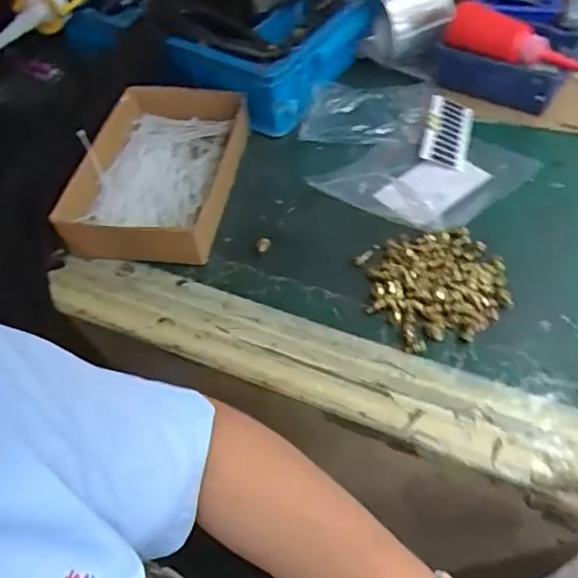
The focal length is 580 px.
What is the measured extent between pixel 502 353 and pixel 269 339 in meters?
0.189

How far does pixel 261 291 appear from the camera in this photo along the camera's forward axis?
0.519m

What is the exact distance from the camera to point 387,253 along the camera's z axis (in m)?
0.526

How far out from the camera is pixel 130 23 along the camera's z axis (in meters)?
0.689

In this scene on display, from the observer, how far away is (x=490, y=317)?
0.479 m

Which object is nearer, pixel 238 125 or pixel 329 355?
pixel 329 355

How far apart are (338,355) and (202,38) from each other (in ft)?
1.320

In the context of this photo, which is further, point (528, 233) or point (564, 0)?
point (564, 0)

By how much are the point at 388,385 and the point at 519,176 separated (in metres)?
0.270

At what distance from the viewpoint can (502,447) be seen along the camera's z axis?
1.349 ft

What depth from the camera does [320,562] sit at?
1.035 feet

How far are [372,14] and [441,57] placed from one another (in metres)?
0.112

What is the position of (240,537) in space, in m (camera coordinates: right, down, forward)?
(-0.029, 0.151, 0.352)

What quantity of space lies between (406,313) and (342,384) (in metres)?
0.084

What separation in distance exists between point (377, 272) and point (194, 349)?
17.4 centimetres

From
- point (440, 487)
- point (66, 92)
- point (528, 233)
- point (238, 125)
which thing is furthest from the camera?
point (66, 92)

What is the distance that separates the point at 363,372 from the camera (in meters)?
0.461

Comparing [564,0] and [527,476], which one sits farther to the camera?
[564,0]

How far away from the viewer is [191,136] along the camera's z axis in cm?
64.5

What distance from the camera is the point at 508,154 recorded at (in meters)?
0.599

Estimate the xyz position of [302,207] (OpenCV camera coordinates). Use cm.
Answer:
(1.4, -8.2, 58.4)

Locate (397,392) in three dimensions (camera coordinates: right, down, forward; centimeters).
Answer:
(8.4, 8.0, 44.6)

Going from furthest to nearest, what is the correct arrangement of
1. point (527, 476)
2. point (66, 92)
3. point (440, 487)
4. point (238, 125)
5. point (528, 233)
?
point (66, 92)
point (238, 125)
point (528, 233)
point (440, 487)
point (527, 476)
